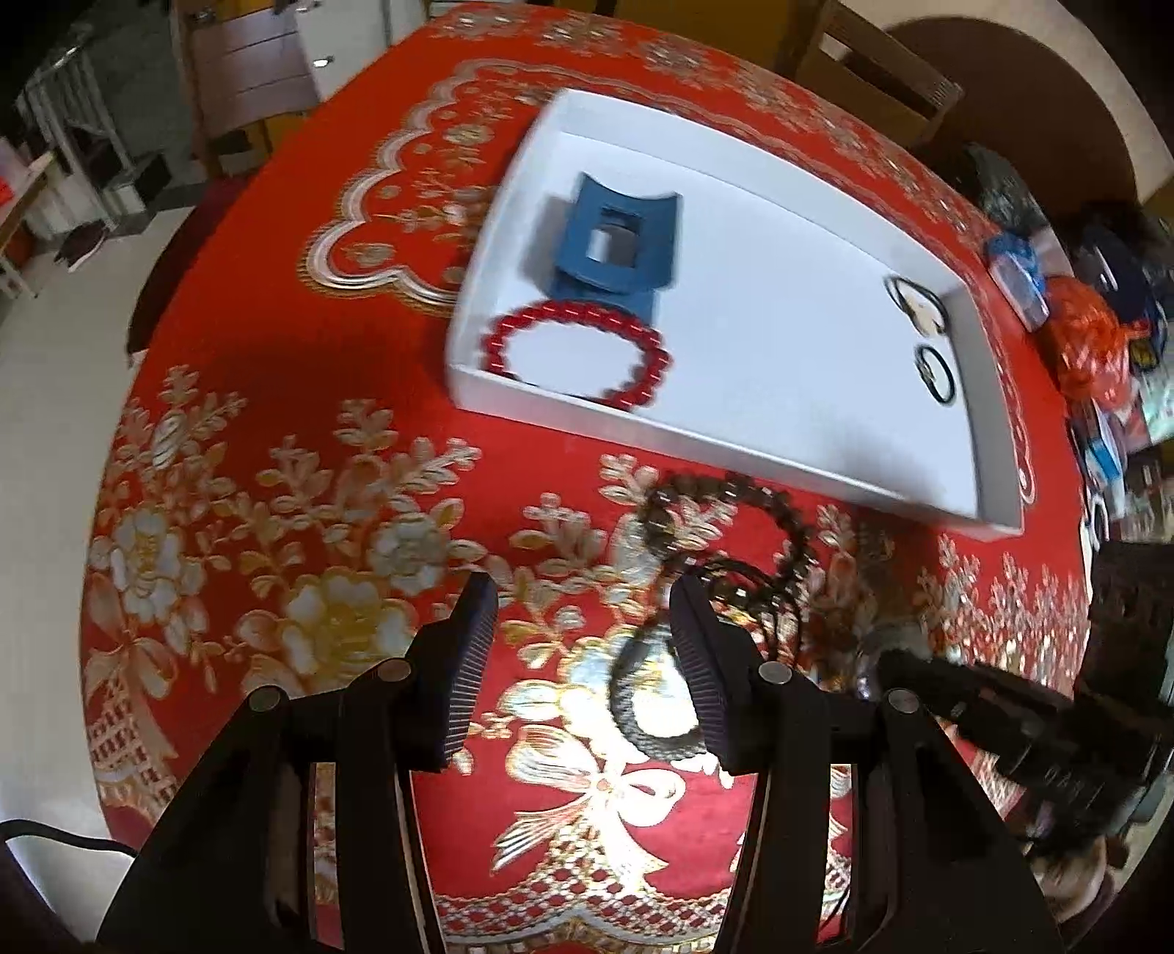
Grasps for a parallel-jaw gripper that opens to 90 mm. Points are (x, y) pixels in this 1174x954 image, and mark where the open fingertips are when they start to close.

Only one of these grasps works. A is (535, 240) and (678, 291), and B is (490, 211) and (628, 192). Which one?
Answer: A

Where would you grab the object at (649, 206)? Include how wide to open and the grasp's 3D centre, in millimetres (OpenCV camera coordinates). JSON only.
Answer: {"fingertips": [[535, 241], [679, 282]], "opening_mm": 68, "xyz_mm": [12, -99, 186]}

